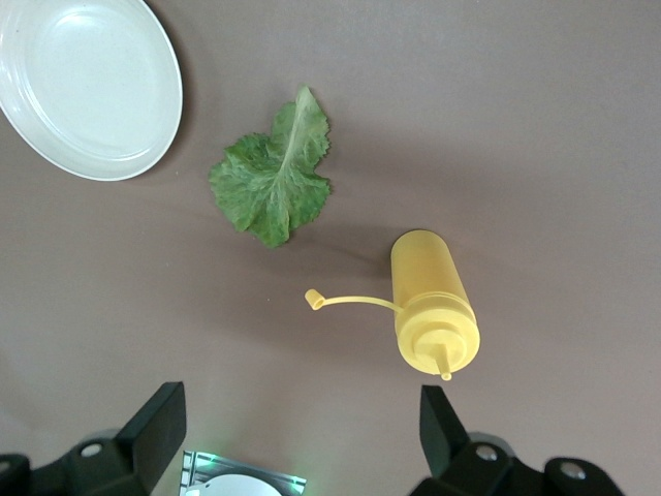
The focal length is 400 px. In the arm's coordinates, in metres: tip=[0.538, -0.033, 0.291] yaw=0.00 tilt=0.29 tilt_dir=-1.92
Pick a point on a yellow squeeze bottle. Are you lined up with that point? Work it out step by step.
Yellow squeeze bottle: pixel (437, 331)
Where the gripper would land: (346, 203)
Error right in the picture ~ 0.070 m
Error up in the picture ~ -0.030 m
Picture right, in the arm's axes = (cos(yaw), sin(yaw)) = (cos(0.00), sin(0.00)) = (1.000, 0.000)
Picture up, in the arm's axes = (-sin(yaw), cos(yaw)) = (0.000, 1.000)
Move = error right * picture right + error up * picture up = 0.070 * (1.000, 0.000) + (-0.030) * (0.000, 1.000) = (0.070, -0.030) m
Target = tip + move = (0.538, -0.033) + (0.070, -0.030) = (0.608, -0.063) m
Distance to move = sqrt(0.070**2 + (-0.030)**2) = 0.076 m
Lined up (within 0.02 m)? 0.076 >= 0.02, so no
